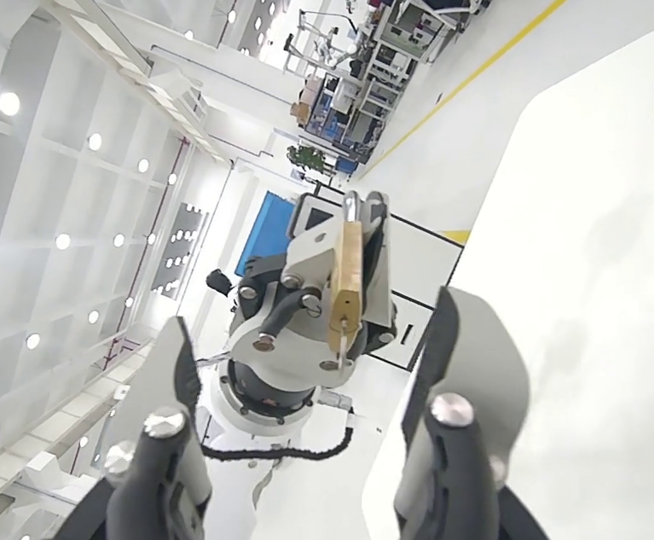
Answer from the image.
From where the picture was taken, point column 274, row 427 is about 27 cm away.
The camera sees the lock @ column 348, row 270 at a depth of 14 cm.
From the lens, point column 72, row 14 is about 293 cm away.
